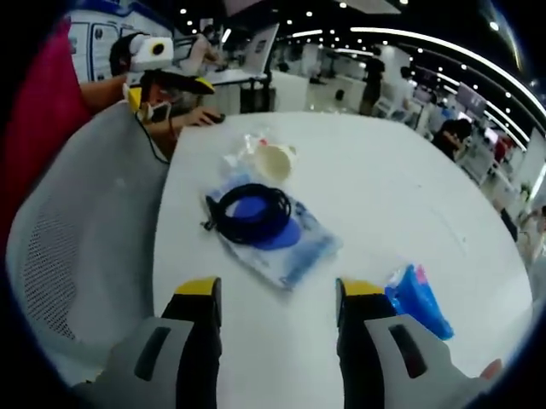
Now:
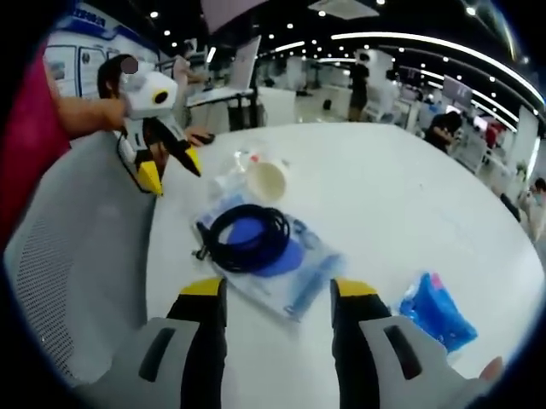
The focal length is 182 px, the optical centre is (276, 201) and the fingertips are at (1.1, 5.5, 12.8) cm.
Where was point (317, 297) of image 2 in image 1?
[310, 271]
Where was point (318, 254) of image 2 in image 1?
[315, 234]
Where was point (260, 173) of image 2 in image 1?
[268, 156]
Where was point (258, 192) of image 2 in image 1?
[265, 173]
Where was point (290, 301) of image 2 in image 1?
[285, 273]
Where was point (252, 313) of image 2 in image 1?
[250, 281]
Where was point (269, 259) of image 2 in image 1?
[269, 234]
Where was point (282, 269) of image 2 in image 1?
[281, 244]
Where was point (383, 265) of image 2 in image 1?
[373, 252]
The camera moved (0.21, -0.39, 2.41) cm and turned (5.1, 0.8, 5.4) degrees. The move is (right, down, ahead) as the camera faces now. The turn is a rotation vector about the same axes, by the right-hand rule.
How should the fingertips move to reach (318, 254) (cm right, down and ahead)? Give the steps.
Same point in image 1: (315, 234)
Lens distortion: small
Without the rotation = (315, 234) rotated by (-5.1, -0.8, -5.4) degrees = (317, 247)
Parallax in y = 247 − 254 = -7 px, too small to triangulate
Depth ≈ 21.5 cm
Right of the camera ≈ 5.2 cm
Down from the camera ≈ 6.6 cm
Offset = (right, down, depth) − fingertips = (5.2, 6.6, 21.5) − (1.1, 5.5, 12.8) = (4.1, 1.1, 8.7) cm
Would the fingertips close on that exact spot? no
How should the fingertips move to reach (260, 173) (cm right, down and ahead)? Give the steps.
Same point in image 1: (268, 156)
Lens distortion: small
Without the rotation = (268, 156) rotated by (-5.1, -0.8, -5.4) degrees = (262, 174)
Parallax in x = 262 − 260 = 2 px, too small to triangulate
Depth ≈ 29.5 cm
Right of the camera = (x − centre x) × depth ÷ focal length = (260 − 276) × 29.5 ÷ 182 = -2.6 cm
Down from the camera = (y − centre y) × depth ÷ focal length = (173 − 201) × 29.5 ÷ 182 = -4.5 cm
Offset = (right, down, depth) − fingertips = (-2.6, -4.5, 29.5) − (1.1, 5.5, 12.8) = (-3.7, -10.0, 16.7) cm
Would the fingertips close on that exact spot? no
